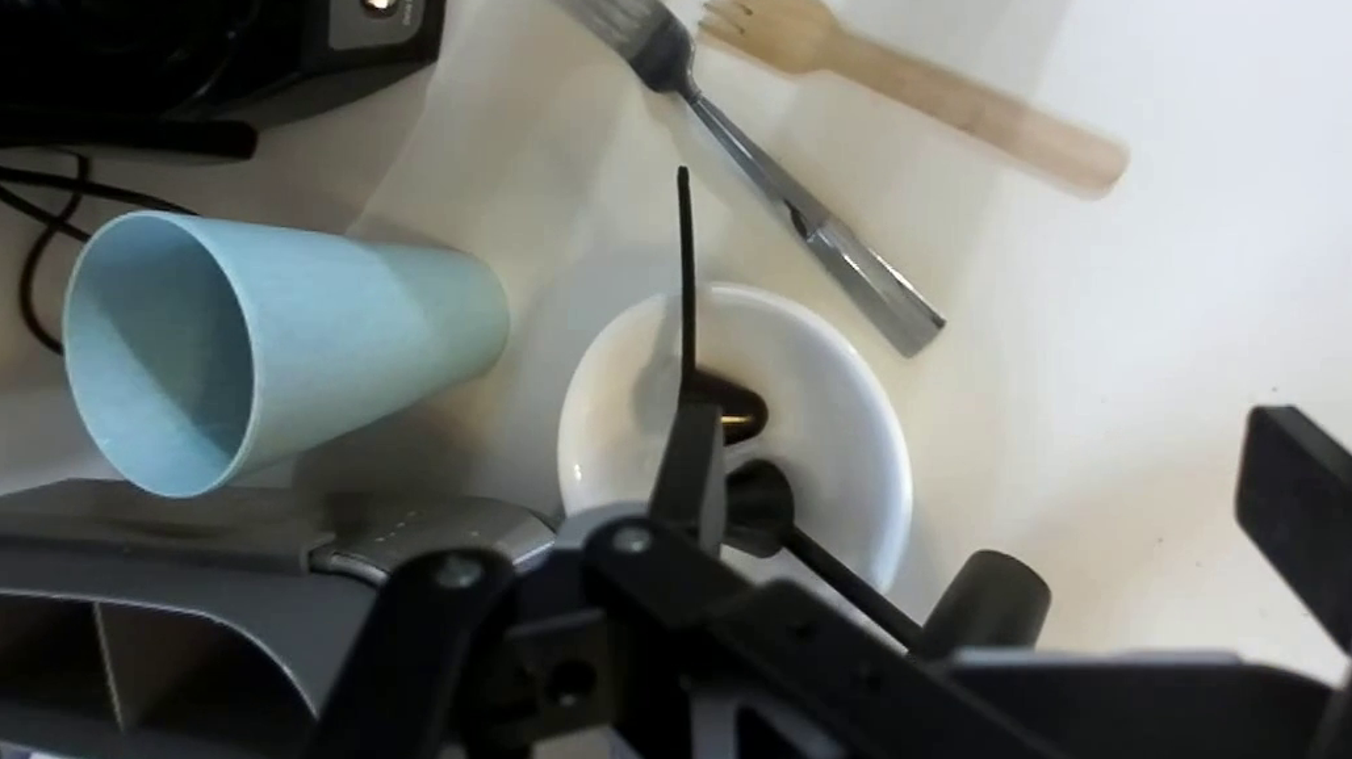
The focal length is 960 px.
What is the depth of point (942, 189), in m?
0.318
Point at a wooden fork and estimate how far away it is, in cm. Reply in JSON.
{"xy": [770, 21], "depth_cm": 33.6}
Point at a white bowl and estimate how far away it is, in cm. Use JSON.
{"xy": [770, 343], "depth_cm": 33.0}
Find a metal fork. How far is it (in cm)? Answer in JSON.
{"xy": [606, 1], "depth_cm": 36.1}
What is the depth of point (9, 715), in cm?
29.9
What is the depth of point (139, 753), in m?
0.277
